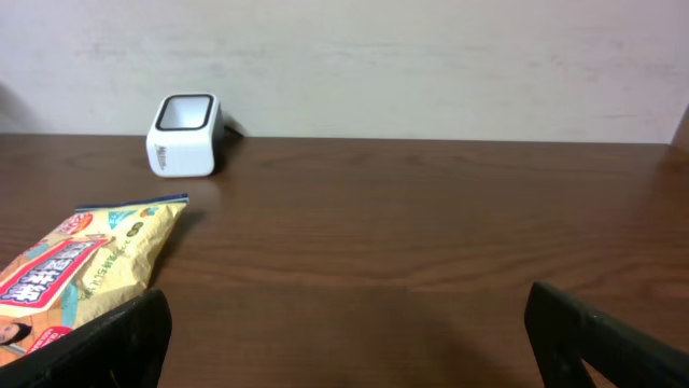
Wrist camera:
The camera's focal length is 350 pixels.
**The packet on the left side of the tool? Yes or no?**
Yes

**How far does the TCP still need to travel forward to reach the level of the packet, in centimeters?**
16.3 cm

